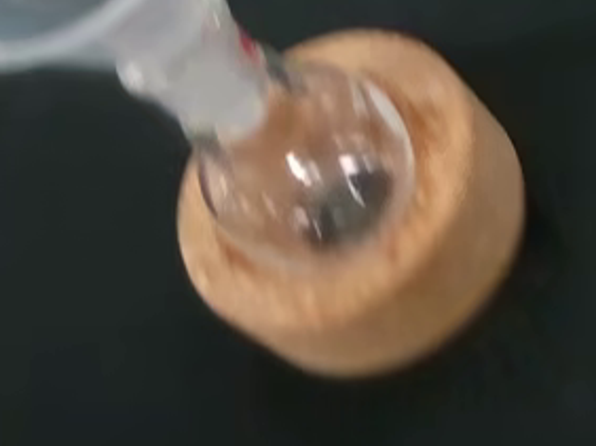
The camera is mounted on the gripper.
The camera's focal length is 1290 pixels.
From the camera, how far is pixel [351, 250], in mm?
Around 294 millimeters

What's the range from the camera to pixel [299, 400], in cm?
Around 31.9 centimeters

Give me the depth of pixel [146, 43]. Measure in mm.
Around 234 millimeters

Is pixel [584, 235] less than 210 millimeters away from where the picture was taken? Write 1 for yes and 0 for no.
0

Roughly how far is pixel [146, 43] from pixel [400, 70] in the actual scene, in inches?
Around 3.6 inches

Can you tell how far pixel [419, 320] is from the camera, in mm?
Around 298 millimeters

